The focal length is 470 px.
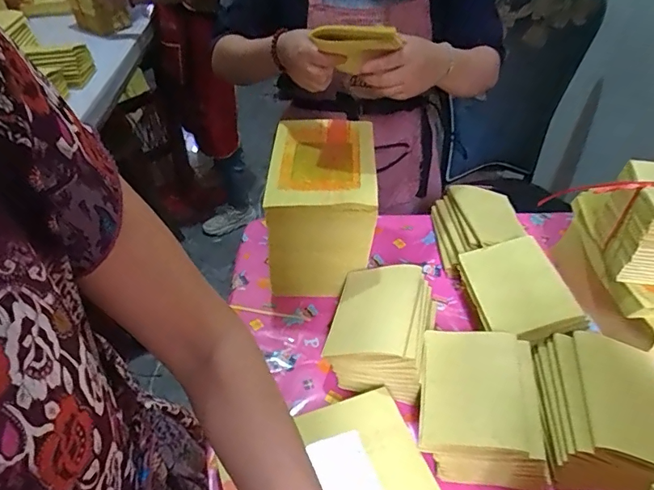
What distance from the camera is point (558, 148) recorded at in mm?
1399

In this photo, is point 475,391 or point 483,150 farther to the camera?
point 483,150

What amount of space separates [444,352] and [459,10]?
734 mm

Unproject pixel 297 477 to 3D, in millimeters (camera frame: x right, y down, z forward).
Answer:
(-20, 156, 312)

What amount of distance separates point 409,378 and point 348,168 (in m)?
0.32

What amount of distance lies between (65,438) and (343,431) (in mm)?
433

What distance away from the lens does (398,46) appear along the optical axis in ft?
2.18

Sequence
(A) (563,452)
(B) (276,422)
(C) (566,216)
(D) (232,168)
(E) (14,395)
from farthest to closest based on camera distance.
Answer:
(D) (232,168), (C) (566,216), (A) (563,452), (B) (276,422), (E) (14,395)

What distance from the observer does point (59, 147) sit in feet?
0.76

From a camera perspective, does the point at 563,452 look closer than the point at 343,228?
Yes

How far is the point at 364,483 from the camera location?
53.0 cm

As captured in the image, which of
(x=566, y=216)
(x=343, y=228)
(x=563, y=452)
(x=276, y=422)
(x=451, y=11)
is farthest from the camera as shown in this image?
(x=451, y=11)

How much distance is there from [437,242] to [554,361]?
29.1 centimetres

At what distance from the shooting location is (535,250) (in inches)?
28.59

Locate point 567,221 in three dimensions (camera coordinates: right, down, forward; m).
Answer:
(0.444, -0.042, 0.900)

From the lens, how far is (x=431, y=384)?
23.49 inches

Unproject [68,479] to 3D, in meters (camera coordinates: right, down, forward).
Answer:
(-0.118, 0.107, 0.206)

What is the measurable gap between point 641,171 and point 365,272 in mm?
389

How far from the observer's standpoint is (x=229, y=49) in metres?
0.86

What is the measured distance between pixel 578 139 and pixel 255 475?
1.35 meters

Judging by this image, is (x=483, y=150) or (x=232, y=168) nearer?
(x=483, y=150)

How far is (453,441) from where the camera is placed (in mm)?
530

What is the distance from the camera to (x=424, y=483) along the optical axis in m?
0.52
